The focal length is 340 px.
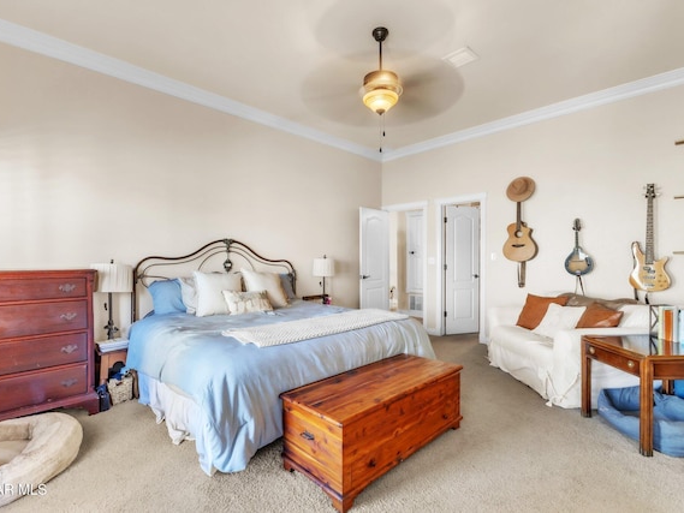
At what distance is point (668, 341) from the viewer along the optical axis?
2365 mm

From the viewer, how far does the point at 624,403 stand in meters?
2.62

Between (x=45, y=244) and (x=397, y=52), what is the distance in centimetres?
336

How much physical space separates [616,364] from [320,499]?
6.89ft

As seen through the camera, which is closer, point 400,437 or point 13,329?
point 400,437

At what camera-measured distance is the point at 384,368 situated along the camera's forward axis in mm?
2403

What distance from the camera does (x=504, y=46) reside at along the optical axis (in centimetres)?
283

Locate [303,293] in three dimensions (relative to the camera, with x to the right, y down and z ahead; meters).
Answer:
(-0.53, 0.52, 4.80)

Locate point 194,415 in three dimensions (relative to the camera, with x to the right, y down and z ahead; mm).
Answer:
(-873, 940, 2041)

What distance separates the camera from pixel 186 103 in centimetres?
367

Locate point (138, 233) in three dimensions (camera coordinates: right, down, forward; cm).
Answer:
(-197, -22, 335)

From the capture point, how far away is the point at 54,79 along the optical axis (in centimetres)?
293

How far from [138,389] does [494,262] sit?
4.28 metres

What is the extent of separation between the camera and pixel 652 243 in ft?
10.9

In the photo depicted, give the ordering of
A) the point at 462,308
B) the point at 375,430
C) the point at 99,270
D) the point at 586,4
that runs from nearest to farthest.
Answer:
the point at 375,430
the point at 586,4
the point at 99,270
the point at 462,308

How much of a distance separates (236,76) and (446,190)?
321cm

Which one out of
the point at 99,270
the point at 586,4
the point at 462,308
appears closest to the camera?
the point at 586,4

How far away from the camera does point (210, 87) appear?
362cm

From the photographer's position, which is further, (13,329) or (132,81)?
(132,81)

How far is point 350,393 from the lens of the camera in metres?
1.98

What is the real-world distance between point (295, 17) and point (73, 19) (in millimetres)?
1686

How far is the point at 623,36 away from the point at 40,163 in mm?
4825

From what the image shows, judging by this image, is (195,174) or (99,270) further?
(195,174)
